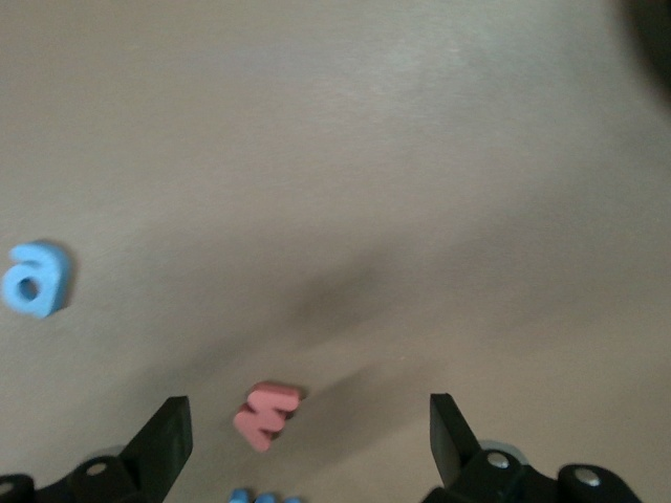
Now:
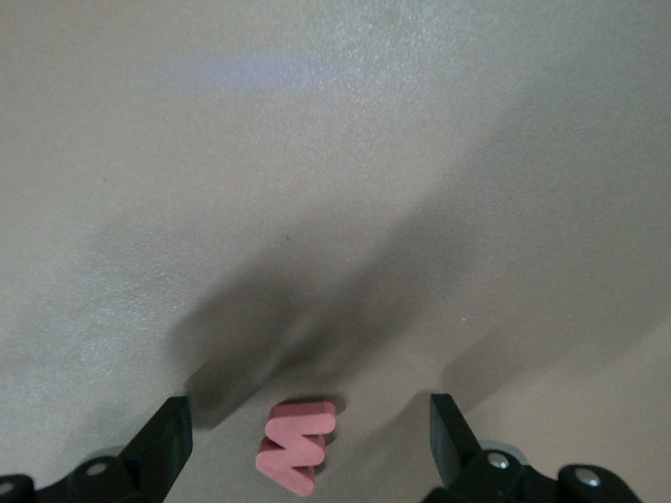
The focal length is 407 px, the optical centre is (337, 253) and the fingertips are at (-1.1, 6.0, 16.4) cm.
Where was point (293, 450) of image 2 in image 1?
[262, 416]
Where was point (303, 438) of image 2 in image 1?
[272, 410]
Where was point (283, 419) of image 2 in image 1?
[262, 393]
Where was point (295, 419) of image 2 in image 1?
[270, 395]
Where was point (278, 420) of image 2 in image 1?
[258, 393]
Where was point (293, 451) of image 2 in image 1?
[262, 417]
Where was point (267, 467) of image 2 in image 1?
[241, 425]
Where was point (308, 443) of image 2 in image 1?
[275, 415]
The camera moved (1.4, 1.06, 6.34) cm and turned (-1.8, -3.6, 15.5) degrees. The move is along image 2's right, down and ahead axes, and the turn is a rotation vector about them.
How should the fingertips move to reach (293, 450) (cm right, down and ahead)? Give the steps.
Same point in image 1: (262, 416)
Lens distortion: small
Corrected for the turn = (262, 416) rotated by (1.8, 3.6, -15.5) degrees = (332, 411)
Parallax in x = 332 − 293 = 39 px
Pixels from centre = 332 − 337 = -5 px
Depth = (focal length × move right − pixels from centre × move ahead) ÷ parallax = (407 × 1.4 − (-5) × 6.34) ÷ 39 = (569.8 − (-31.7)) ÷ 39 = 601.5 ÷ 39 = 15.4 cm
Right of the camera = (x − centre x) × depth ÷ focal length = (293 − 337) × 15.4 ÷ 407 = -1.7 cm
Down from the camera = (y − centre y) × depth ÷ focal length = (450 − 253) × 15.4 ÷ 407 = 7.5 cm
Offset = (right, down, depth) − fingertips = (-1.7, 7.5, 15.4) − (-1.1, 6.0, 16.4) = (-0.6, 1.5, -1.0) cm
Would the fingertips close on that exact spot? maybe
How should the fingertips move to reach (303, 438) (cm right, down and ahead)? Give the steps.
Same point in image 1: (272, 410)
Lens distortion: small
Corrected for the turn = (272, 410) rotated by (1.8, 3.6, -15.5) degrees = (340, 403)
Parallax in x = 340 − 303 = 37 px
Pixels from centre = 340 − 337 = 3 px
Depth = (focal length × move right − pixels from centre × move ahead) ÷ parallax = (407 × 1.4 − 3 × 6.34) ÷ 37 = (569.8 − 19.02) ÷ 37 = 550.78 ÷ 37 = 14.9 cm
Right of the camera = (x − centre x) × depth ÷ focal length = (303 − 337) × 14.9 ÷ 407 = -1.2 cm
Down from the camera = (y − centre y) × depth ÷ focal length = (438 − 253) × 14.9 ÷ 407 = 6.8 cm
Offset = (right, down, depth) − fingertips = (-1.2, 6.8, 14.9) − (-1.1, 6.0, 16.4) = (-0.1, 0.8, -1.5) cm
Would the fingertips close on that exact spot? yes
